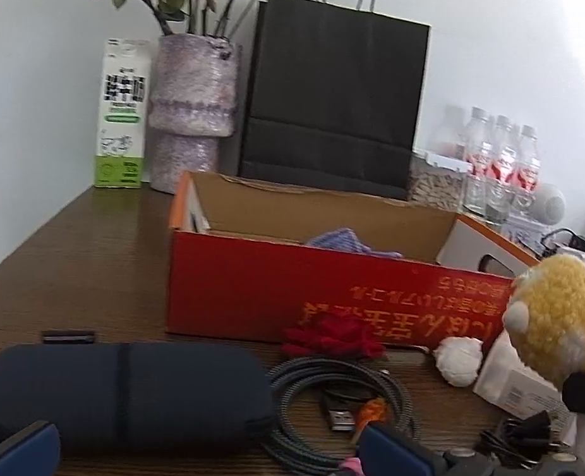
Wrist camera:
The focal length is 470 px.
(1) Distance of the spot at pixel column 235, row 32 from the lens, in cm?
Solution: Roughly 72.4 cm.
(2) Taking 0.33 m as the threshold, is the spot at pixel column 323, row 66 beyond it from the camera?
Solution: yes
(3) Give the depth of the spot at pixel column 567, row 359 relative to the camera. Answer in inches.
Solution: About 7.4 in.
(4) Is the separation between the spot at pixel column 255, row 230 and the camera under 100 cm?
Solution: yes
